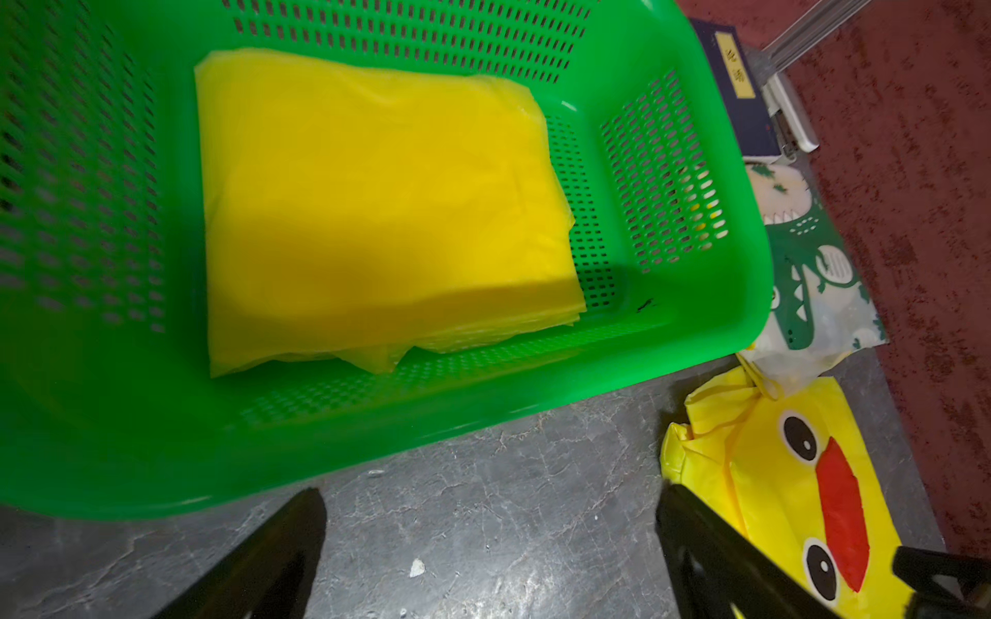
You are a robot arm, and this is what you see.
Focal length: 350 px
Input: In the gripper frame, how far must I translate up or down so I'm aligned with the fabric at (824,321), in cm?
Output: down 8 centimeters
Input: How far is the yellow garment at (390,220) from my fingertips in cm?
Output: 16 centimeters
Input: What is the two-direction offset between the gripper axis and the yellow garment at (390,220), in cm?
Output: left 6 centimeters and up 4 centimeters
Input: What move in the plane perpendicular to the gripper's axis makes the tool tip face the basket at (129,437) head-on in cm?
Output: left 11 centimeters and up 1 centimeter
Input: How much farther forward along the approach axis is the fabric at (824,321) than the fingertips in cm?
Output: 24 centimeters
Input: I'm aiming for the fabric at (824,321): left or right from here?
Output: right
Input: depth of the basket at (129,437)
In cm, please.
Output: 10 centimeters
